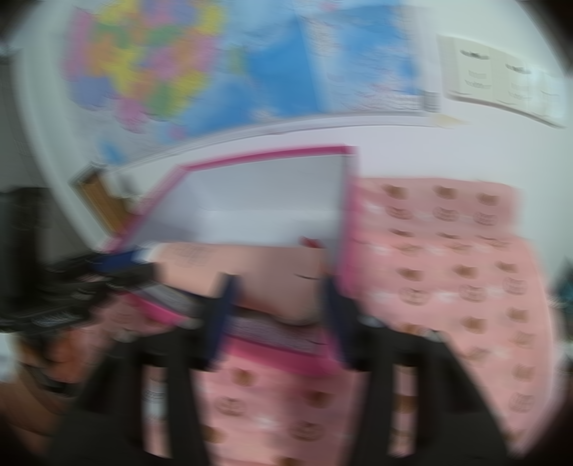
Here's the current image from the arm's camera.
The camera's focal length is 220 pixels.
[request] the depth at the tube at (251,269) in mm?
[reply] around 134 mm
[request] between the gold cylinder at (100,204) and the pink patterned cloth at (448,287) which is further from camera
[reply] the gold cylinder
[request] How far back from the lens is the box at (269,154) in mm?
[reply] around 300 mm
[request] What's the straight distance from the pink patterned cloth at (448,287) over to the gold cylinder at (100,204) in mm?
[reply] around 680 mm
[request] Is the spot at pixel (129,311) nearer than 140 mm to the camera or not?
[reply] no
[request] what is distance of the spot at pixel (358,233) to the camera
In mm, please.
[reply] around 289 mm
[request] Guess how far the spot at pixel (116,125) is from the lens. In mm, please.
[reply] around 399 mm
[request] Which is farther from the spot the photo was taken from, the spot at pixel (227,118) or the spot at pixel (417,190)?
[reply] the spot at pixel (227,118)
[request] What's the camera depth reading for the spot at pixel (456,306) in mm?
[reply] around 168 mm
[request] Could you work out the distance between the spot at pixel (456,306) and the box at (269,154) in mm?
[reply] around 308 mm
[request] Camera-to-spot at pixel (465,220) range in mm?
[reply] around 245 mm
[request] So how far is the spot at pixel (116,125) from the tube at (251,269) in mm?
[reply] around 544 mm
